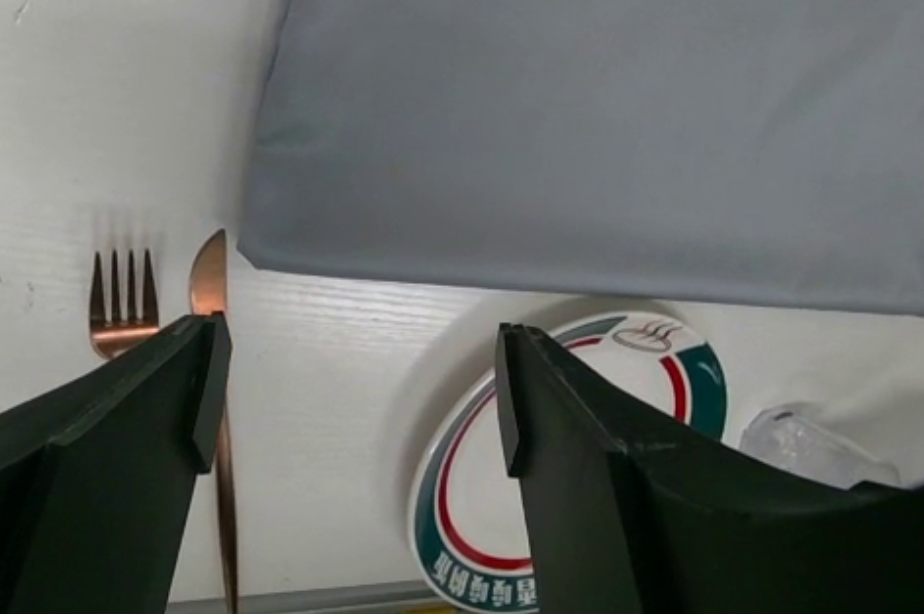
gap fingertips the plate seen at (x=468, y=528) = 31.7 cm.
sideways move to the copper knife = 7.0 cm to the left.
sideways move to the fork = 10.0 cm to the left.
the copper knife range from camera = 31.8 cm.
